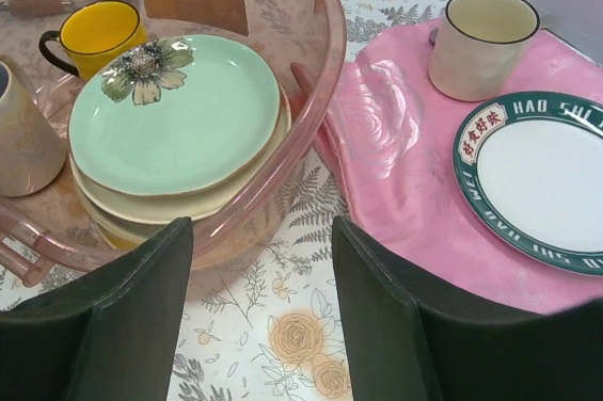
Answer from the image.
Width of the large mint-green plate near [171, 130] please. Report lengths in centimetres. Answer in a sentence.
Edge to edge, the large mint-green plate near [171, 130] spans 19 cm.
Which of the large mint-green plate near [171, 130] and the yellow mug is at the front, depth-wise? Answer in a sentence.
Between the large mint-green plate near [171, 130] and the yellow mug, the one more in the foreground is the large mint-green plate.
